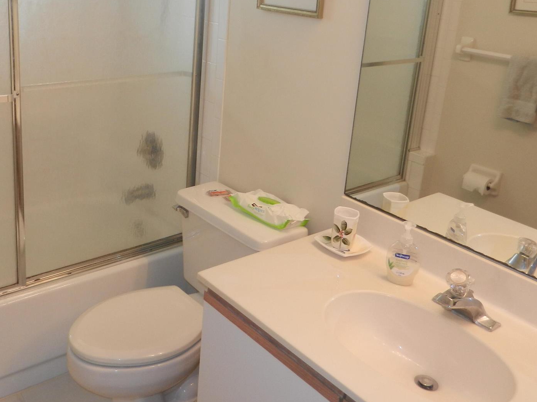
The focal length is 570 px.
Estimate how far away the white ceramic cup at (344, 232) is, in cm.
163.8
